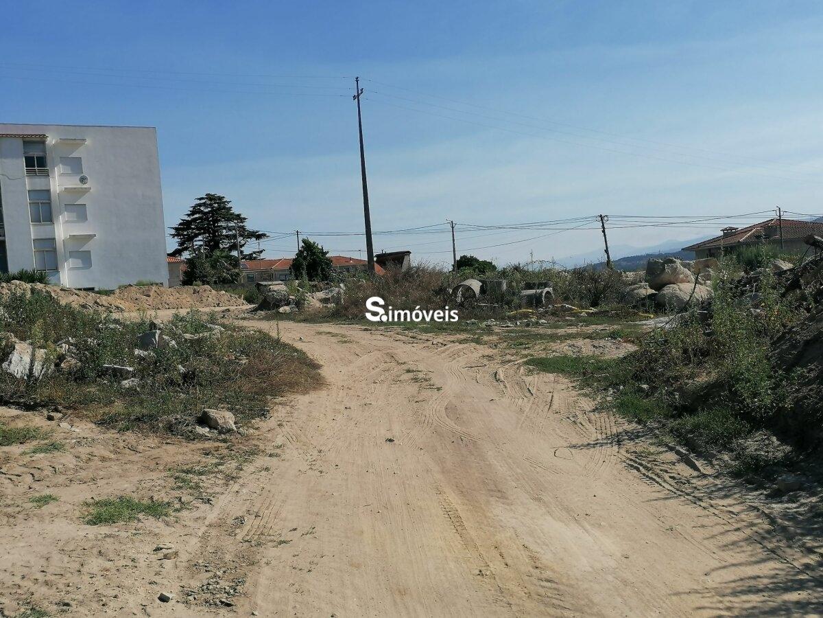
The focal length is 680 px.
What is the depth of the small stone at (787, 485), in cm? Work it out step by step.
Edges: (775, 483), (802, 483)
True size ≈ 24.5 cm
Size in the image = 802 - 775 = 27 px
Distance = focal length * true size / size in the image = 680 * 24.5 / 27 = 617.0 cm
